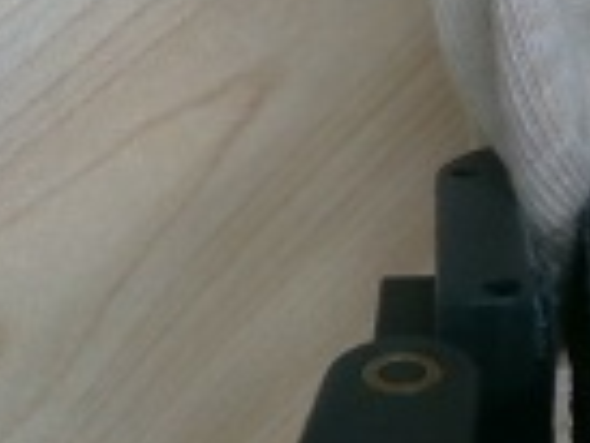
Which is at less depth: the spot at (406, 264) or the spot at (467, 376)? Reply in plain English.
Out of the spot at (406, 264) and the spot at (467, 376), closest to the camera is the spot at (467, 376).

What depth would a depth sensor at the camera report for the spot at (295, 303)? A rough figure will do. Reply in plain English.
The image puts the spot at (295, 303) at a depth of 135 mm.

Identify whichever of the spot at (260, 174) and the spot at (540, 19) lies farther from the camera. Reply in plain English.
Of the pair the spot at (260, 174) and the spot at (540, 19), the one farther out is the spot at (260, 174).

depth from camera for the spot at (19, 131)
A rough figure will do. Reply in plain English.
Relative to the camera, the spot at (19, 131) sits at a depth of 132 mm.

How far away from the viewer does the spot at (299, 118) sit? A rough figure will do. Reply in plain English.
The depth of the spot at (299, 118) is 133 mm.

